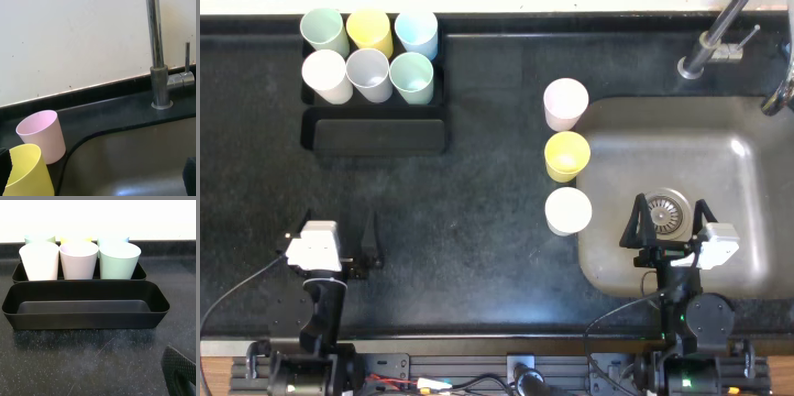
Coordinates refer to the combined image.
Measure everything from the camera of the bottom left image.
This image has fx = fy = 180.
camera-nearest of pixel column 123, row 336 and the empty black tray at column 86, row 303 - Pixel column 123, row 336
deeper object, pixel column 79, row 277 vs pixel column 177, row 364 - Pixel column 79, row 277
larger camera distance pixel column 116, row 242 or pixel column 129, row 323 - Pixel column 116, row 242
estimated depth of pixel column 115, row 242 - 0.36 meters
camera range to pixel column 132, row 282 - 0.34 meters
